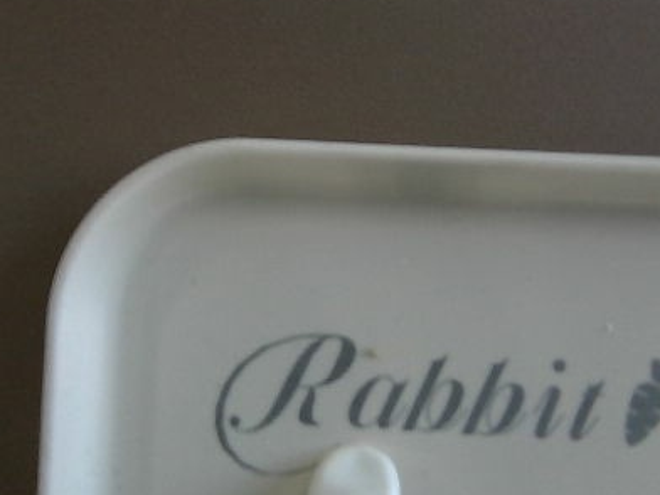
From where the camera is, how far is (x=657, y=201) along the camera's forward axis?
14.8cm

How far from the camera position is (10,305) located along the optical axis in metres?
0.154

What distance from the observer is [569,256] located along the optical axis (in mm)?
150

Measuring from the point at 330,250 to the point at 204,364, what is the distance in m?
0.033

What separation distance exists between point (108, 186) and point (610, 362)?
0.339 feet

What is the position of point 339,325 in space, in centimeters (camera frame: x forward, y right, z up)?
(15.1, 0.2, -1.5)

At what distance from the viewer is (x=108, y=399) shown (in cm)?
14.9

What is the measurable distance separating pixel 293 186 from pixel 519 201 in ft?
0.141

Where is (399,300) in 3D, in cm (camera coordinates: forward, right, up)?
(15.0, 1.3, -1.0)

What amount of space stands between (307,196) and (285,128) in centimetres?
1.5

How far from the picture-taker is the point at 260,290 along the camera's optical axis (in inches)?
5.94

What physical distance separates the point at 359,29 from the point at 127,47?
46mm

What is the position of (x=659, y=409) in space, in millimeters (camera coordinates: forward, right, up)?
(150, 63, -31)

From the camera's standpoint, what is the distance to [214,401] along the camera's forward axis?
0.151 metres

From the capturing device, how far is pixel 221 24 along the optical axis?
15.2 centimetres

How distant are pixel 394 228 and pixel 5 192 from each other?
7.7 centimetres

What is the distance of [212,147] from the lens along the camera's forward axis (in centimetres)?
13.9

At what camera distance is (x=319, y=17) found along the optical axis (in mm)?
152
